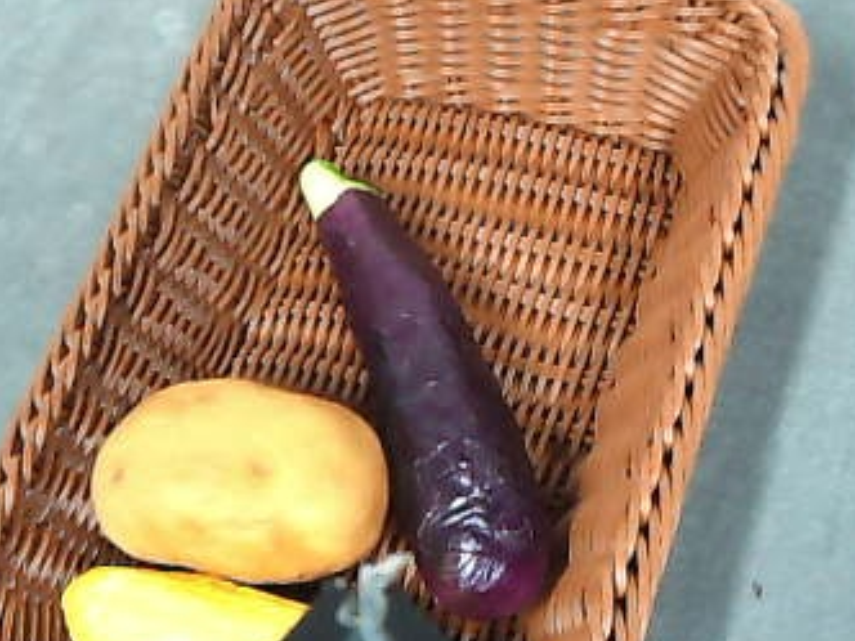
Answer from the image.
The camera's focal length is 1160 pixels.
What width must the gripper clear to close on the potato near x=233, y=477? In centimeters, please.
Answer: 5.6cm
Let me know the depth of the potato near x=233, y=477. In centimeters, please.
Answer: 32.4cm
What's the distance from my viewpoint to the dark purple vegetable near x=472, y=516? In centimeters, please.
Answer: 32.4cm
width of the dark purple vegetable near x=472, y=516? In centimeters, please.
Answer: 3.5cm
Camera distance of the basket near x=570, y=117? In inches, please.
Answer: 16.2in
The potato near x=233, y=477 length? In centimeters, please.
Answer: 8.7cm
